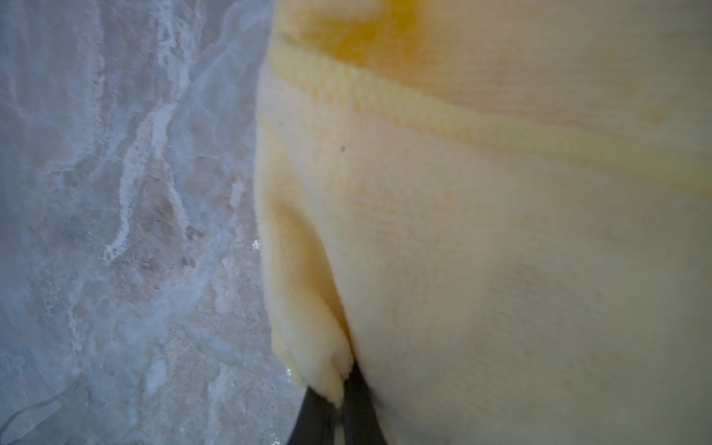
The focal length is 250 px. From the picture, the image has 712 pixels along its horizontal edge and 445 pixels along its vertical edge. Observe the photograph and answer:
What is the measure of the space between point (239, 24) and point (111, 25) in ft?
0.190

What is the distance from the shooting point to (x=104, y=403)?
18.0cm

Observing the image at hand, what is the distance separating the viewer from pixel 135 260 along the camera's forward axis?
12.7 centimetres

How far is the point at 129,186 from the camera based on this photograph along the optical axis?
0.375 feet

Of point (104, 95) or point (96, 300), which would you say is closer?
point (104, 95)

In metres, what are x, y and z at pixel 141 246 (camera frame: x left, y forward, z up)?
(0.100, 0.123, -0.011)

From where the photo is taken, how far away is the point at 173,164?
104 millimetres

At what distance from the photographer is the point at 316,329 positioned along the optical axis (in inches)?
2.95

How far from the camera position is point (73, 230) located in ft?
0.444

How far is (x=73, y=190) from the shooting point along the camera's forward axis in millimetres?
126

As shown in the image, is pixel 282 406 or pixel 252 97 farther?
pixel 282 406

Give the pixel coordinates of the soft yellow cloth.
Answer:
[481, 231]

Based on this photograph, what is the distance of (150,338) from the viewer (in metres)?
0.141

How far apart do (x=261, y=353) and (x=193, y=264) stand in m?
0.050

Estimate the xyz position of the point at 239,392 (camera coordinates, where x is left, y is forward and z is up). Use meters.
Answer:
(0.055, 0.131, -0.083)

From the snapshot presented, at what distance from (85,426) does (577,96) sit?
35.3 cm

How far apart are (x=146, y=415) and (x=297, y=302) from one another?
17.7 centimetres
